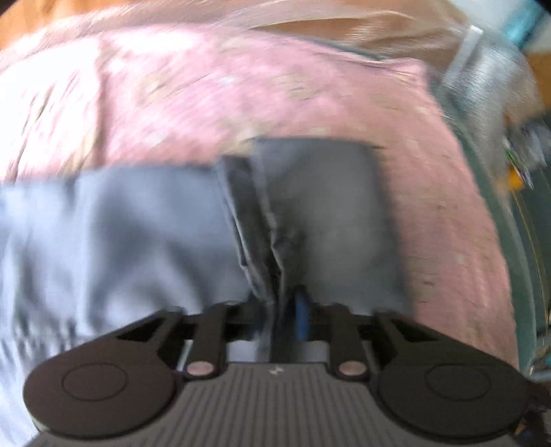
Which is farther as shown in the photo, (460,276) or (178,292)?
(460,276)

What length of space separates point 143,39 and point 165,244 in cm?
31.5

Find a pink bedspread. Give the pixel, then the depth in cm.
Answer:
(241,89), 27.2 cm

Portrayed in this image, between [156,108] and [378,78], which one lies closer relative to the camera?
[156,108]

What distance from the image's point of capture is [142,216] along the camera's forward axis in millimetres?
166

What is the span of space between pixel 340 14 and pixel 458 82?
322 millimetres

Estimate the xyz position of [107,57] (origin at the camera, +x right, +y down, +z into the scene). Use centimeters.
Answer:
(-23.5, -24.0, 23.5)

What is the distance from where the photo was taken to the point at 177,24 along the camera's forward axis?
0.826 feet

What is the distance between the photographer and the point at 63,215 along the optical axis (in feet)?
0.50

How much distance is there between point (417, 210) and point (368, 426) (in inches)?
11.66

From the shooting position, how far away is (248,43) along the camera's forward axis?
300 millimetres

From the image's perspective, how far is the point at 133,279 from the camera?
0.15 m

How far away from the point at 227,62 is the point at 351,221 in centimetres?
26.4

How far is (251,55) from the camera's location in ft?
0.98

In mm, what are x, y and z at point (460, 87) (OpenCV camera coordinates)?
(412, -322, 397)

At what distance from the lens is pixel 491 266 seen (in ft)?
0.94

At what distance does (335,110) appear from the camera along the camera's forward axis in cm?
30.3

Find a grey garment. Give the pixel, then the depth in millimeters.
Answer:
(138, 234), 161 millimeters

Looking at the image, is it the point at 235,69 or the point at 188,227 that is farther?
the point at 235,69
